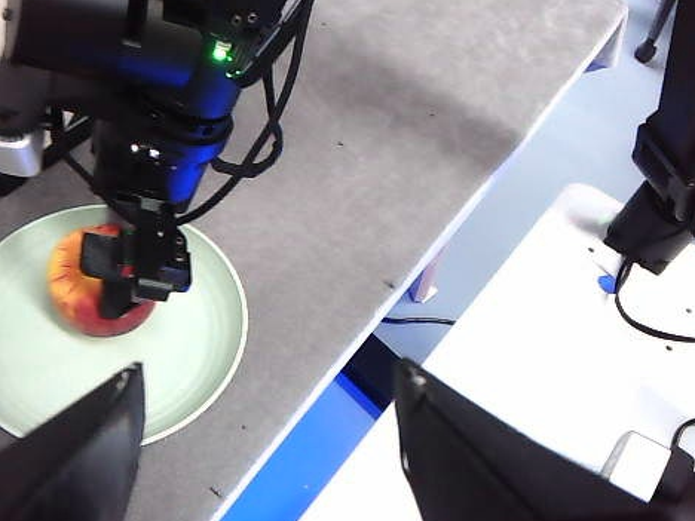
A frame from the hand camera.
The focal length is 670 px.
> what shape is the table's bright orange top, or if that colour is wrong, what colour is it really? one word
grey
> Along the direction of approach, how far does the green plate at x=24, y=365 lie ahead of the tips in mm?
294
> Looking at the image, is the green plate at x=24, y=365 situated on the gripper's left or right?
left
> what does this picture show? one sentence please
a black robot arm is reaching down to a red and yellow fruit on a pale green plate on a grey table, with a white surface off to the right.
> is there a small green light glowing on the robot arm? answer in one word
yes
